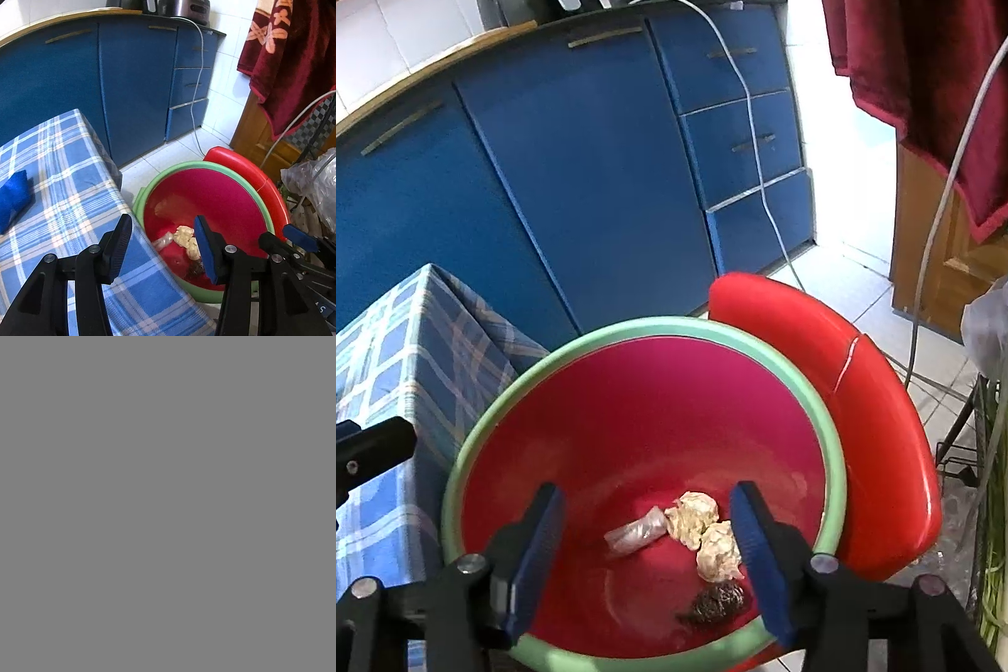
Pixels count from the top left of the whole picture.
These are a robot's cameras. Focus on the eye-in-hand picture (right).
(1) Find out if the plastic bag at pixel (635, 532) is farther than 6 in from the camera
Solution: yes
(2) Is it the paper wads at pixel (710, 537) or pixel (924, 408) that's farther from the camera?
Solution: pixel (924, 408)
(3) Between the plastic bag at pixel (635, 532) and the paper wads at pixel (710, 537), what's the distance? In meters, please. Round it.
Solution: about 0.08 m
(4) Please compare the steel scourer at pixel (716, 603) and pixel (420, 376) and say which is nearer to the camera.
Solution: pixel (420, 376)
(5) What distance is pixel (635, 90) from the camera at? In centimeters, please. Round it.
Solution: about 64 cm
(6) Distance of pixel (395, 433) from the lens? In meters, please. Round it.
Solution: about 0.12 m
